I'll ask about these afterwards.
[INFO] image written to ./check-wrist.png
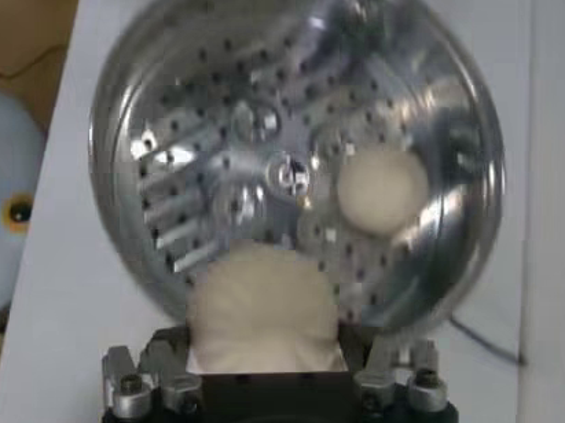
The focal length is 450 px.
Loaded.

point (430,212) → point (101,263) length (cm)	34.1
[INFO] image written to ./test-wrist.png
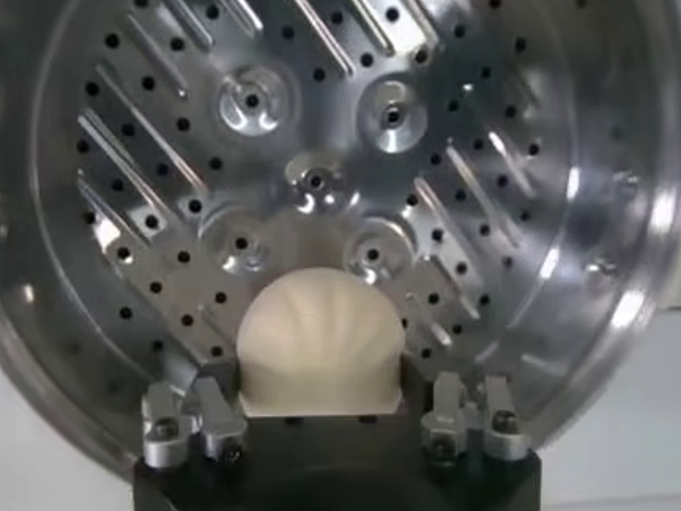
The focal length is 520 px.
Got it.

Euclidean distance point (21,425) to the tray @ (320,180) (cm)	36.8
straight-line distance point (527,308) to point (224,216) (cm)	17.4
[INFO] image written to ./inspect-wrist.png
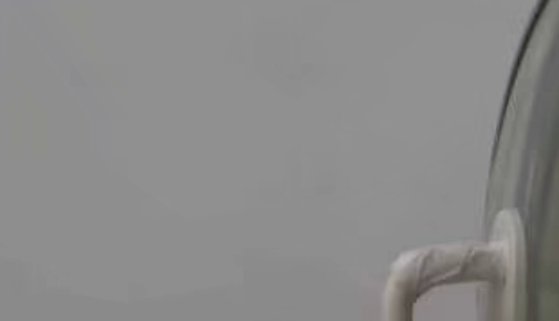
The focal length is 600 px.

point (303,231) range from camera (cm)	53.6
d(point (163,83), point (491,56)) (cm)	30.0
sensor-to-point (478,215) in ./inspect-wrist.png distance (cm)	52.5
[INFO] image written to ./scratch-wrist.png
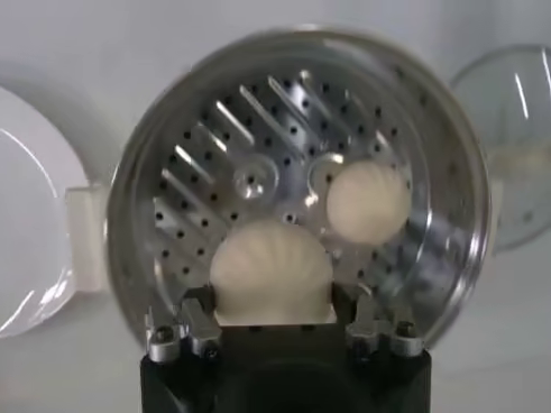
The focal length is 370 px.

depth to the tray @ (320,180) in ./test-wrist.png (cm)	27.2
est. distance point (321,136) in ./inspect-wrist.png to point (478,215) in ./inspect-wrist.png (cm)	16.1
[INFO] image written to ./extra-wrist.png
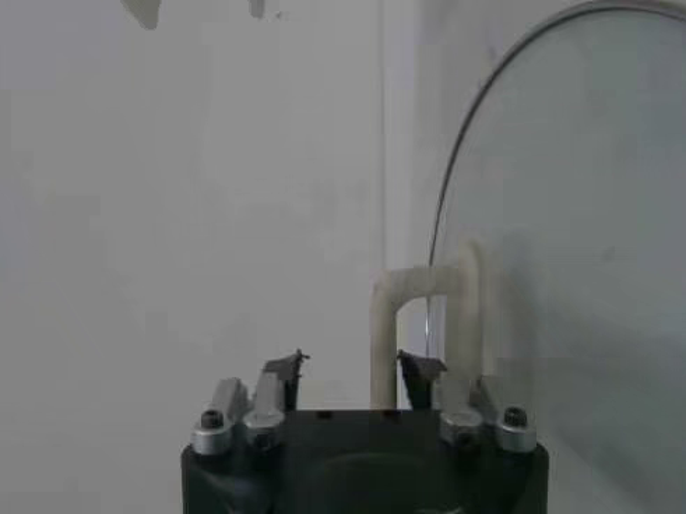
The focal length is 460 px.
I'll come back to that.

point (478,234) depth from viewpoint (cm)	25.6
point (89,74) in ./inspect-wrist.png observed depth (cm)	56.7
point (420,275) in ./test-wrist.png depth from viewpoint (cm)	29.4
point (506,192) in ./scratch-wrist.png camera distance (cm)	55.9
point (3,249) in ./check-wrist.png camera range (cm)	91.6
